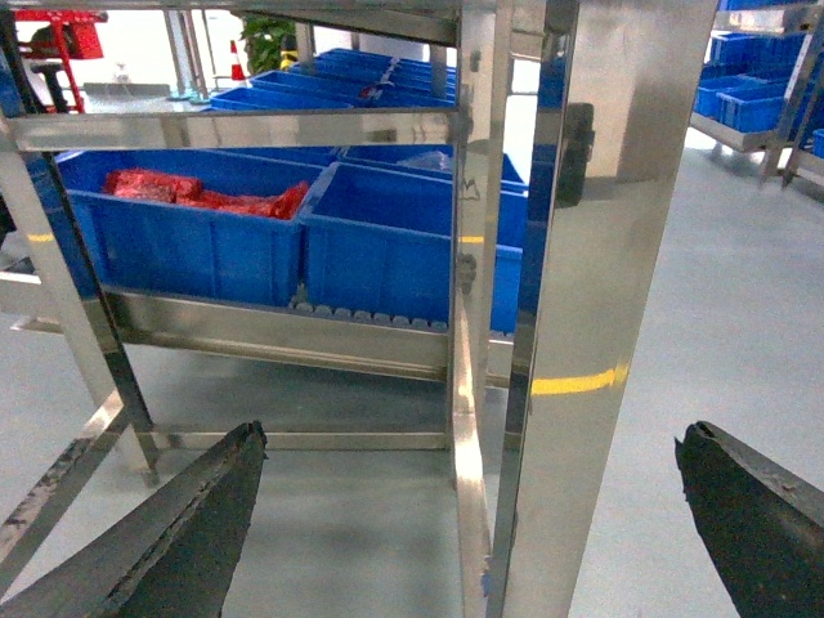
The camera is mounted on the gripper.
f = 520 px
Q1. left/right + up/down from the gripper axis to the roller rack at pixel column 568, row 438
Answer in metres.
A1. Right by 0.049 m, down by 0.074 m

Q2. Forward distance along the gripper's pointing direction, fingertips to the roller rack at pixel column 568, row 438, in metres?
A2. 0.080 m

